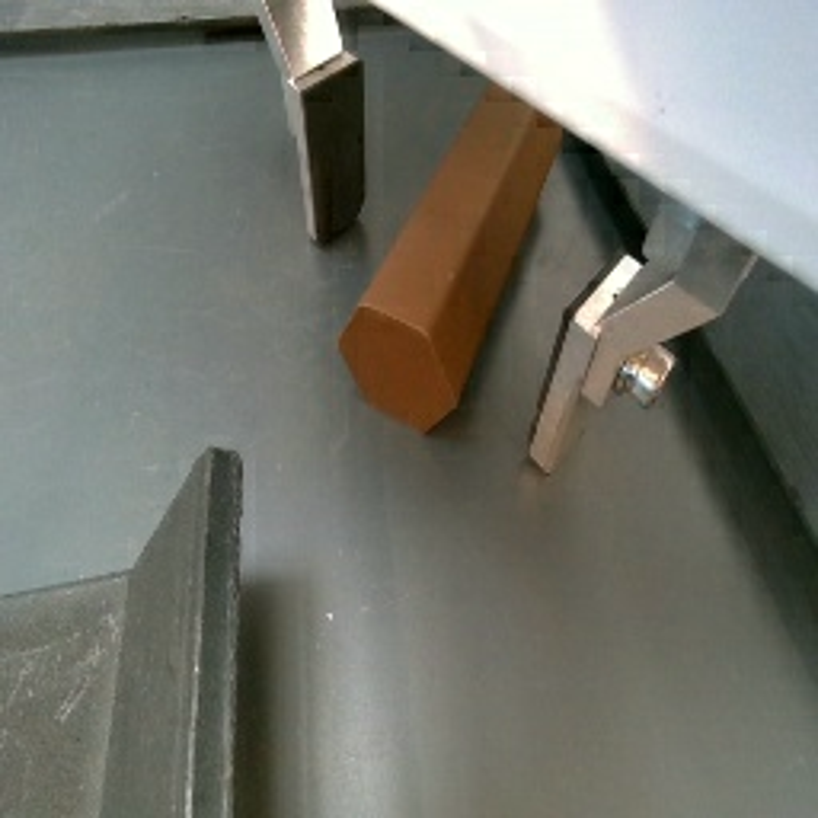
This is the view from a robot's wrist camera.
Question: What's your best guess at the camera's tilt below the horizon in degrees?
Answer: approx. 52°

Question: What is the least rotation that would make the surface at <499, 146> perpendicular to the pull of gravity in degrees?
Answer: approx. 1°

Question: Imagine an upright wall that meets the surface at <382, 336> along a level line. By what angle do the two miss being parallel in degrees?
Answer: approx. 2°

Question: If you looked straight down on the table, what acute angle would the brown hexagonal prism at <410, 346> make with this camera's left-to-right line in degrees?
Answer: approx. 61°

